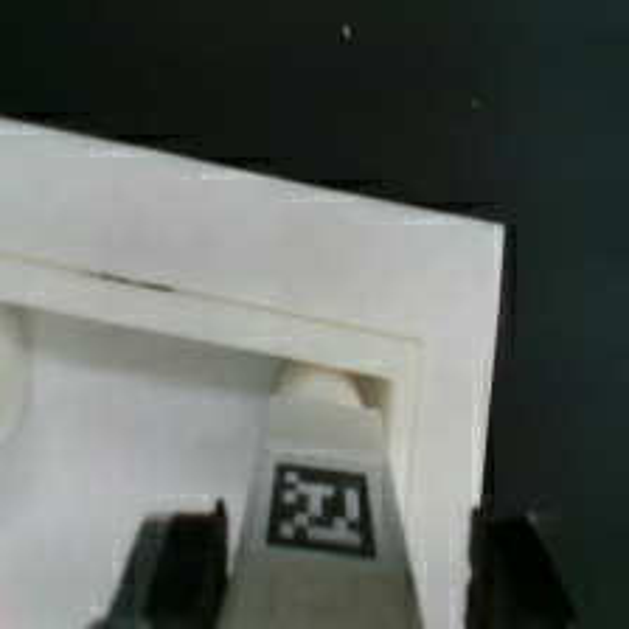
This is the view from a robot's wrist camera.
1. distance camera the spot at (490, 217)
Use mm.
150 millimeters
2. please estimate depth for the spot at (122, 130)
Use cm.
14.5 centimeters
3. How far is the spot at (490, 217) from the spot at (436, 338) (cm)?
4.3 centimeters
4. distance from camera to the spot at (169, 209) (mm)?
119 millimeters
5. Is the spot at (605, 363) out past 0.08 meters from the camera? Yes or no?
Yes
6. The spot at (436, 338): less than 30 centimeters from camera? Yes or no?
Yes
